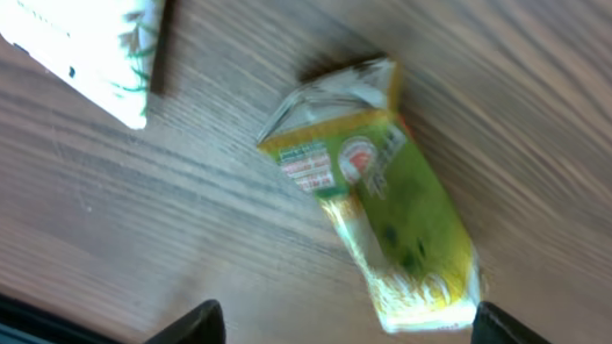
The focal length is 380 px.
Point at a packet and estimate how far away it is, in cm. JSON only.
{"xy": [335, 137], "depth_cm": 13.1}
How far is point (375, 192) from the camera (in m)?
0.148
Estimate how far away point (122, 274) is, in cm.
25.5
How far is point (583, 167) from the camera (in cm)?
18.5
